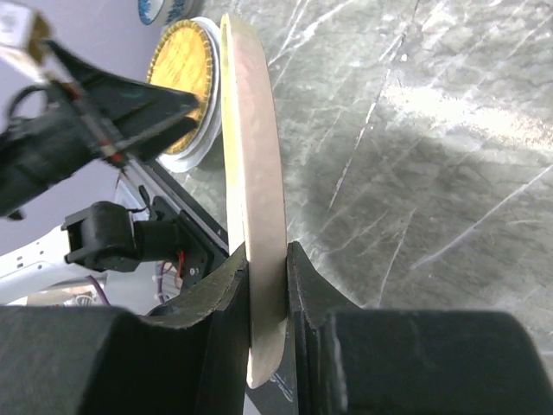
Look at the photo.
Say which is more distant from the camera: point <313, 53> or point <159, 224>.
point <159, 224>
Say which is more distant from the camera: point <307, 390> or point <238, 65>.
point <238, 65>
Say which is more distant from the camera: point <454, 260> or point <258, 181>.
point <454, 260>
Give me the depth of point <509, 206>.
226 millimeters
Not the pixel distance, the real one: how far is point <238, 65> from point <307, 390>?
104 millimeters
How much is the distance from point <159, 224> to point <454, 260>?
409 millimeters
